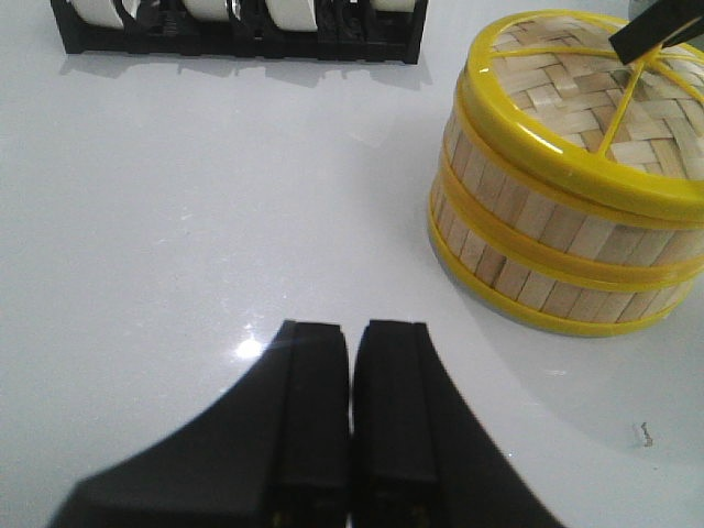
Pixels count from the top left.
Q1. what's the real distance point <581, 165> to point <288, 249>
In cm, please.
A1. 22.8 centimeters

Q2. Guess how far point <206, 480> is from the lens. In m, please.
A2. 0.065 meters

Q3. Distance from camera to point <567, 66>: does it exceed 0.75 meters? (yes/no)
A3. no

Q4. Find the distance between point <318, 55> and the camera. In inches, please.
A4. 24.9 inches

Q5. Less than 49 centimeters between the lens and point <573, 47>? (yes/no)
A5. yes

